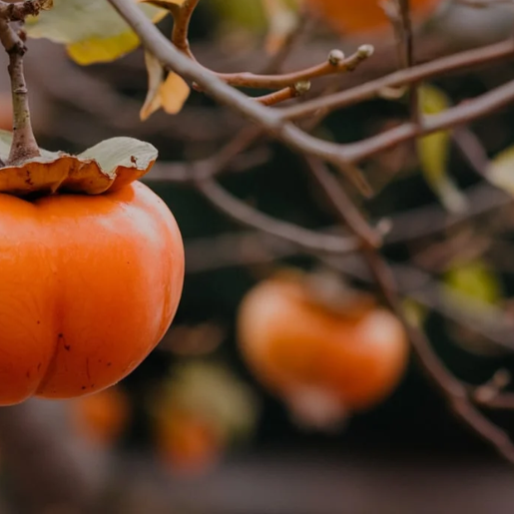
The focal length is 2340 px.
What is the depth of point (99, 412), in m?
2.132
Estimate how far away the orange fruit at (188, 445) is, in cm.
213.9
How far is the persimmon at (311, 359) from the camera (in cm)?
139.3
